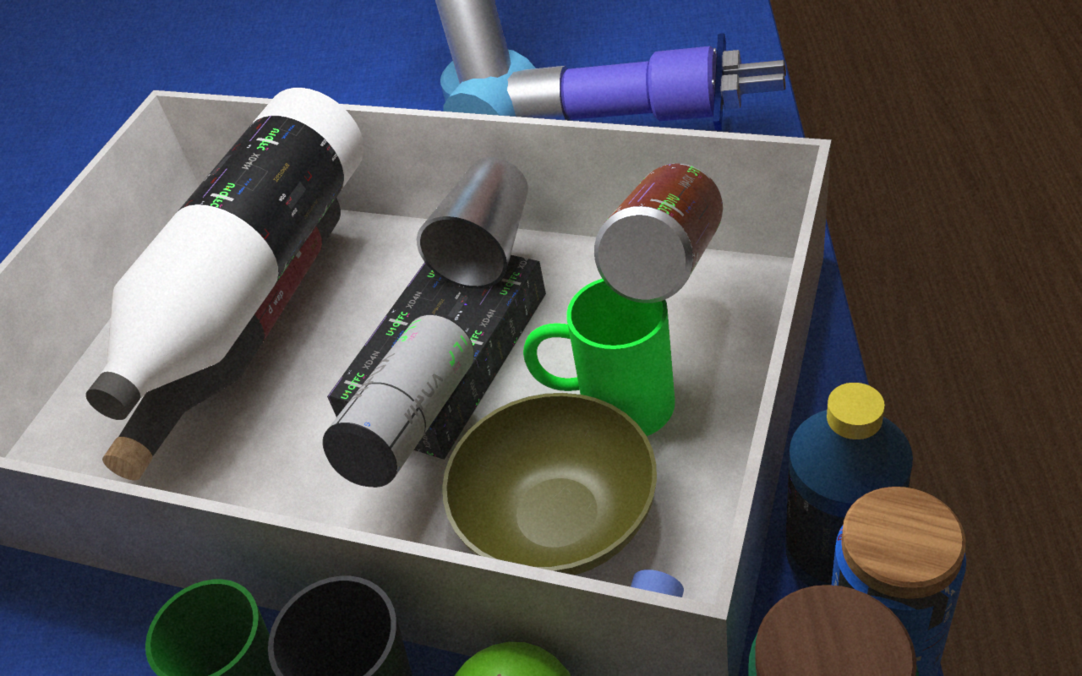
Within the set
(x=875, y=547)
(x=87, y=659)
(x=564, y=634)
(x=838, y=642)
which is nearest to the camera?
(x=838, y=642)

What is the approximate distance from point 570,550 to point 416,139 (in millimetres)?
387

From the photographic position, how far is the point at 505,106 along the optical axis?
0.965 m

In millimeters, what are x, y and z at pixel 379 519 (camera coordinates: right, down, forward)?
(-115, 129, 775)

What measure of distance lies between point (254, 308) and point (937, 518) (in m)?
0.486

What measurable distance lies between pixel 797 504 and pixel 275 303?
459 millimetres

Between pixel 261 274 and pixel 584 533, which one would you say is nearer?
pixel 584 533

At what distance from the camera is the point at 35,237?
0.866m

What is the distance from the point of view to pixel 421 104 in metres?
1.124

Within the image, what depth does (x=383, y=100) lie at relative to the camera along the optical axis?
1.139m

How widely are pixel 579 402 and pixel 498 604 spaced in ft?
0.604

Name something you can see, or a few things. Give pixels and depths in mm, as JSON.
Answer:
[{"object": "jar", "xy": [905, 563], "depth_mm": 549}, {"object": "mug", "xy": [614, 367], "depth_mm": 733}]

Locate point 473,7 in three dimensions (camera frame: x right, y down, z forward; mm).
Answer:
(-59, -290, 955)

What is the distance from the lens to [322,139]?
0.859m

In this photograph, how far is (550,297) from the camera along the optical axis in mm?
902

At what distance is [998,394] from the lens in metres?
1.791

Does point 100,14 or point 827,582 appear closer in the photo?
point 827,582

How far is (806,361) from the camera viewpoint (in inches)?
32.33
